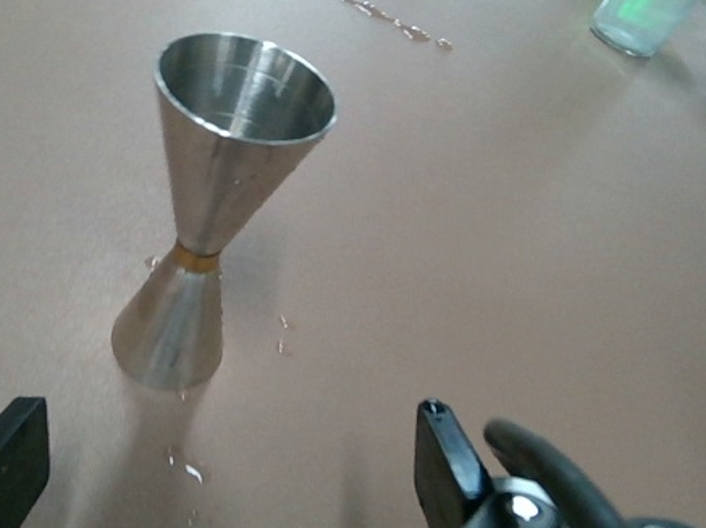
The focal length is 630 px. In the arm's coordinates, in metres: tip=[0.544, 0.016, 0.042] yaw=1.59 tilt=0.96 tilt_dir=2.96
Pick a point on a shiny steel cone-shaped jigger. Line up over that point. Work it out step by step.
Shiny steel cone-shaped jigger: at (246, 108)
Spot straight below the gripper: (198, 506)
Gap right in the image ≈ -0.011 m, after correcting for the viewing angle (in raw pixels, the point is right of the landing spot)
Gap up in the image ≈ 0.067 m
Image right, in the arm's axes = (cos(yaw), sin(yaw)) = (cos(1.59), sin(1.59)) = (-0.019, 1.000)
Image up, in the arm's axes = (-sin(yaw), cos(yaw)) = (-1.000, -0.019)
Move = gap right × image right + gap up × image up = -0.011 × (-0.019, 1.000) + 0.067 × (-1.000, -0.019) = (-0.067, -0.012) m
Goal = tip + move = (0.544, 0.016) + (-0.067, -0.012) = (0.477, 0.004) m
Length of the move = √((-0.067)² + (-0.012)²) = 0.068 m
Already lined up (within 0.02 m)? 0.068 ≥ 0.02, so no
